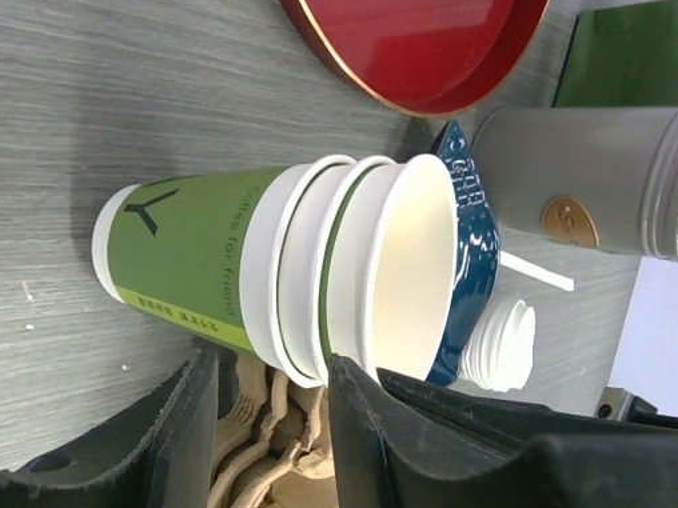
Lateral offset direction of the red plate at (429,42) relative to the TCP: left or right?
right
Is the blue dish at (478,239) left or right of the robot hand?
right
How far must you still advance to be level with the red plate? A rough figure will do.
29 centimeters
